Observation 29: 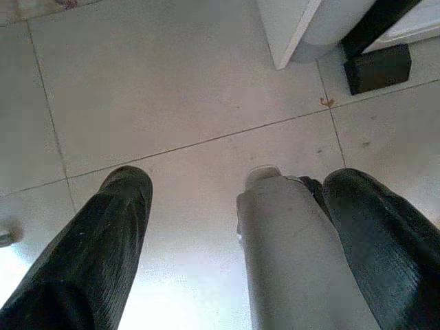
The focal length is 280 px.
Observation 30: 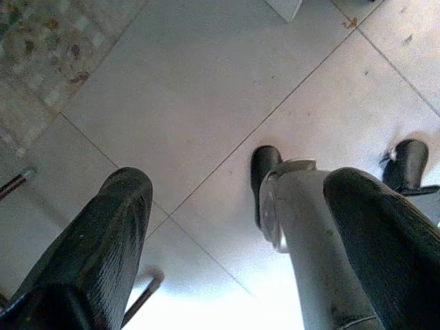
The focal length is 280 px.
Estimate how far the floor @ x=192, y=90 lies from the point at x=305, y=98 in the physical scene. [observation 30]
Looks like 23.6cm.
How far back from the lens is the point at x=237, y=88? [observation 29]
I'd estimate 60.7cm.
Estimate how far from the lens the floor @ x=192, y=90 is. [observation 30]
I'd say 59.5cm.
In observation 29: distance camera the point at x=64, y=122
It's 61.7cm away.
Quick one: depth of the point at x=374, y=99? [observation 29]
Around 59.3cm.
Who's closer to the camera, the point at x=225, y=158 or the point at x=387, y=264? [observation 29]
That would be the point at x=387, y=264.
